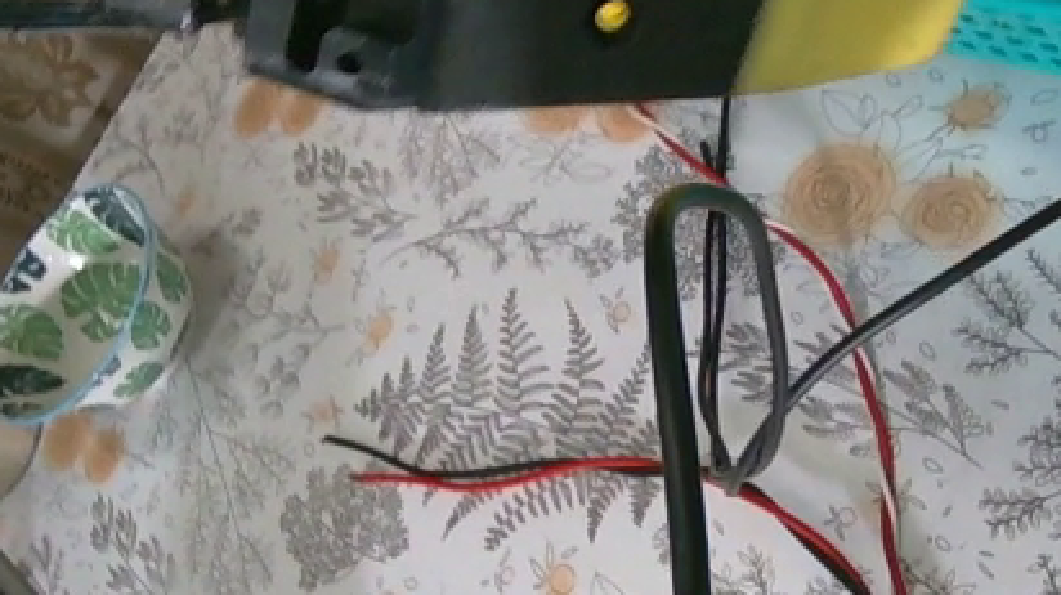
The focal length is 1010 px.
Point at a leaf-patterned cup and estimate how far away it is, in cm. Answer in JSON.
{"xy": [83, 310], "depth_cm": 52.5}
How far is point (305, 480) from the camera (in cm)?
43.0
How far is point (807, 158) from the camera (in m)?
0.366
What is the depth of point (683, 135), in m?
0.398
